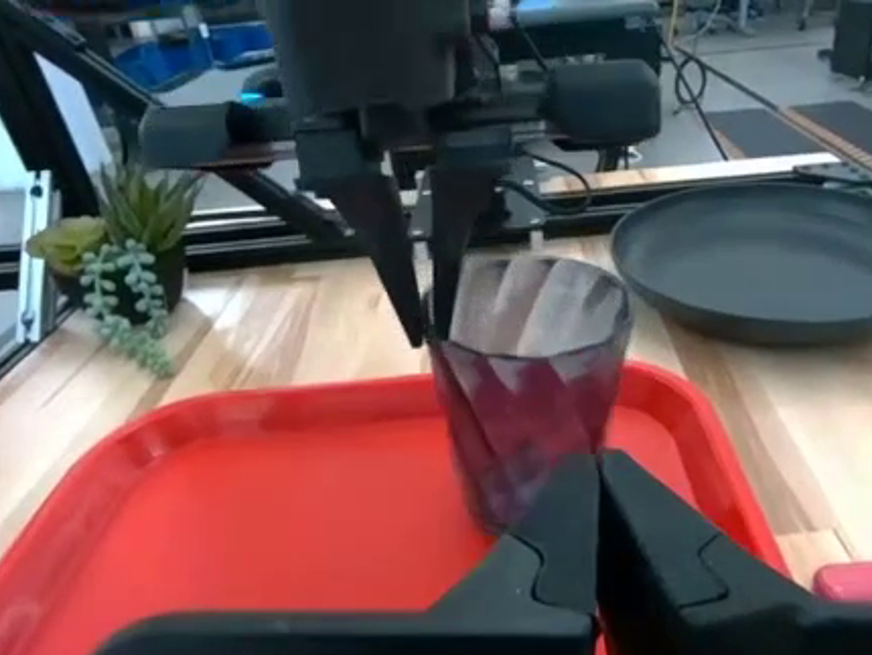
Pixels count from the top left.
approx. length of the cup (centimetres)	12.5
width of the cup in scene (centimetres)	7.3
